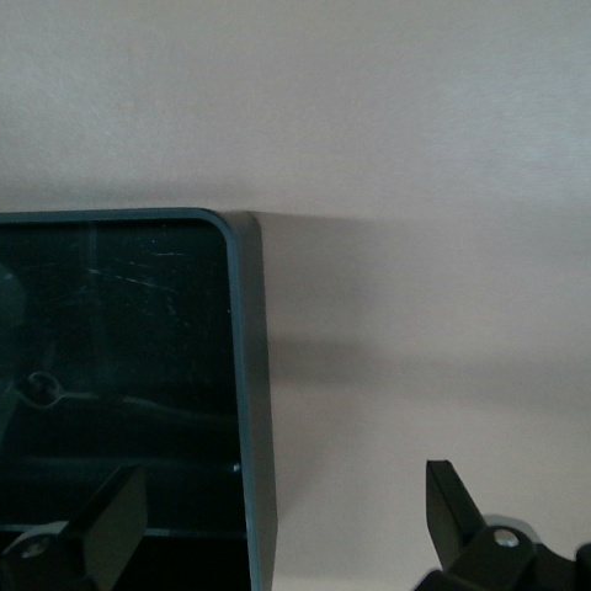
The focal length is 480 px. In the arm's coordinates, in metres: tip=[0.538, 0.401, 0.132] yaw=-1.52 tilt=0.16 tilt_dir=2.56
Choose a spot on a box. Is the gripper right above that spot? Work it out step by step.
Box: at (95, 339)
Spot straight below the gripper: (318, 346)
Gap right in the image ≈ -0.133 m
Gap up in the image ≈ 0.005 m
Image right, in the arm's axes = (cos(yaw), sin(yaw)) = (cos(-1.52), sin(-1.52)) = (0.051, -0.999)
Image up, in the arm's axes = (-sin(yaw), cos(yaw)) = (0.999, 0.051)
Move = gap right · image right + gap up · image up = -0.133 · (0.051, -0.999) + 0.005 · (0.999, 0.051) = (-0.002, 0.133) m
Goal = tip + move = (0.538, 0.401) + (-0.002, 0.133) = (0.536, 0.534) m
Length of the move = √((-0.002)² + 0.133²) = 0.133 m
Lined up (within 0.02 m)? 0.133 ≥ 0.02, so no
